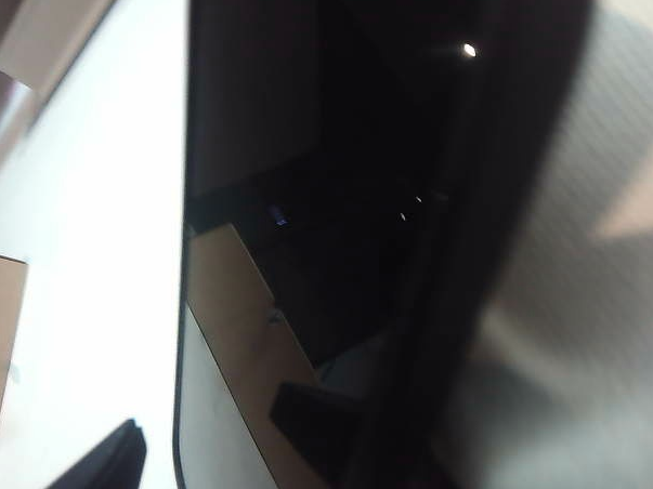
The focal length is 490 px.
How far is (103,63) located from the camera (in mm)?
371

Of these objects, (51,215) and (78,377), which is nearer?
(78,377)

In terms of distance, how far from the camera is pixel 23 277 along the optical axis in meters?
0.357

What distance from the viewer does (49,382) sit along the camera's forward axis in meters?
0.265

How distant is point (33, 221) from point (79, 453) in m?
0.232

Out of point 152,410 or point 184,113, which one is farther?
point 184,113

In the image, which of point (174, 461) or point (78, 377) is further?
point (78, 377)

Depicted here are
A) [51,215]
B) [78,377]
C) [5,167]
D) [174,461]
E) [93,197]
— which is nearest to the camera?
[174,461]

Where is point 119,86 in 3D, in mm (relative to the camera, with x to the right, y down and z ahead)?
(-136, -104, 328)

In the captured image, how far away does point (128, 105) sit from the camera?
30.4 centimetres

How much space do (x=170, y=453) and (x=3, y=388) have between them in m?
0.212

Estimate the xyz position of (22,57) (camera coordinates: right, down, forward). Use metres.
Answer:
(-0.364, -0.223, 0.596)

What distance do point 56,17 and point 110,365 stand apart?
501 millimetres

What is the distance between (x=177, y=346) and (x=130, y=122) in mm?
164

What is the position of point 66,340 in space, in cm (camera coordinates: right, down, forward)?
(-13.8, 5.1, 26.5)

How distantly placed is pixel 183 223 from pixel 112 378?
7.5 centimetres

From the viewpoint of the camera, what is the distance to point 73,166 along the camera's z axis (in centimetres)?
35.0

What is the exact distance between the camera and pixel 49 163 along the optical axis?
399 millimetres

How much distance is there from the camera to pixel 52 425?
245 mm

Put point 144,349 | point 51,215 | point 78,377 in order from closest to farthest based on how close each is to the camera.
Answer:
point 144,349, point 78,377, point 51,215

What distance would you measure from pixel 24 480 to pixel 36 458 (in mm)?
16

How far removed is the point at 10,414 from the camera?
0.965ft

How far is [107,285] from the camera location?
248 mm
